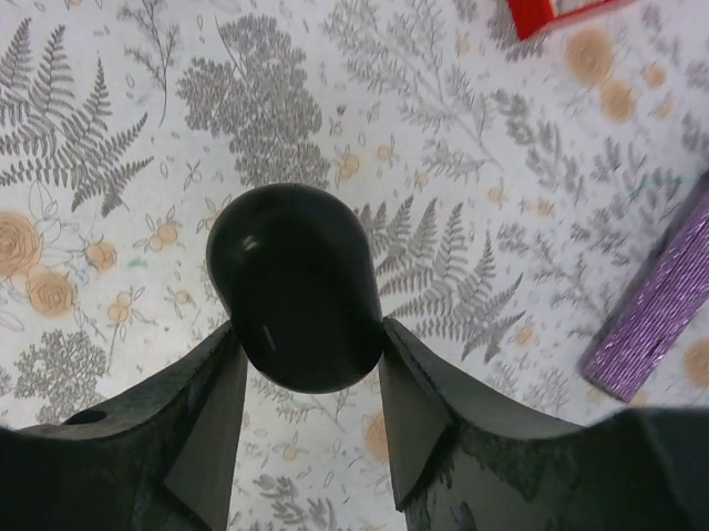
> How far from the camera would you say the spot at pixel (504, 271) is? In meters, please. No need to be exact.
About 0.36 meters
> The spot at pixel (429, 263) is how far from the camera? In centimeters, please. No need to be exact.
About 35 centimeters
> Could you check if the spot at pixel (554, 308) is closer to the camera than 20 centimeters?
Nope
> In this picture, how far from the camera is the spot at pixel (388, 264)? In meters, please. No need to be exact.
About 0.34 meters
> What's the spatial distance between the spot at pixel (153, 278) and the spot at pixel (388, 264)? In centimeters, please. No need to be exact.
About 16 centimeters
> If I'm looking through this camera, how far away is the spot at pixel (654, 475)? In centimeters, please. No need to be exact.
About 3 centimeters
